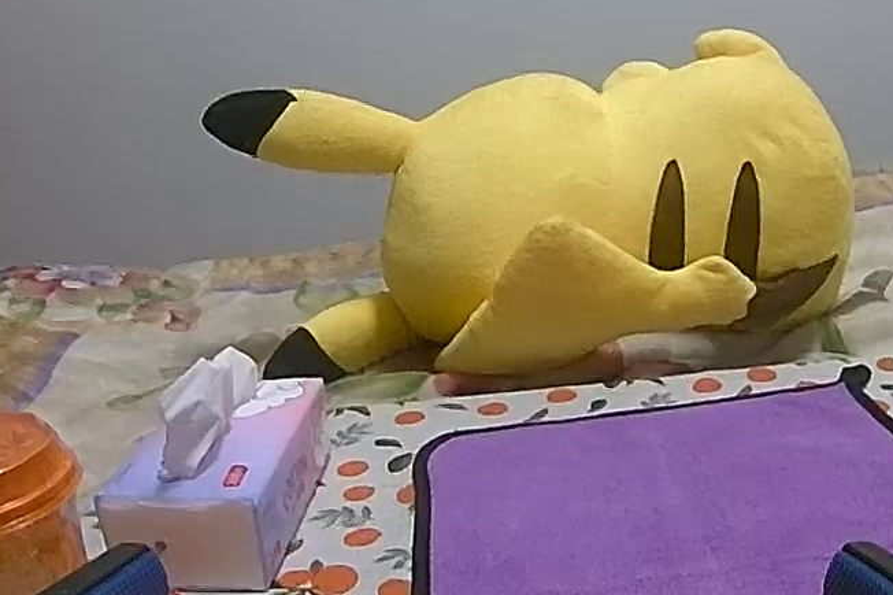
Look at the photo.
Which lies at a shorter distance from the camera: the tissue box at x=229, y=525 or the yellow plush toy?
tissue box
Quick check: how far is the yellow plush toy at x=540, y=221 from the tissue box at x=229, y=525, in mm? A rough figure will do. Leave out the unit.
311
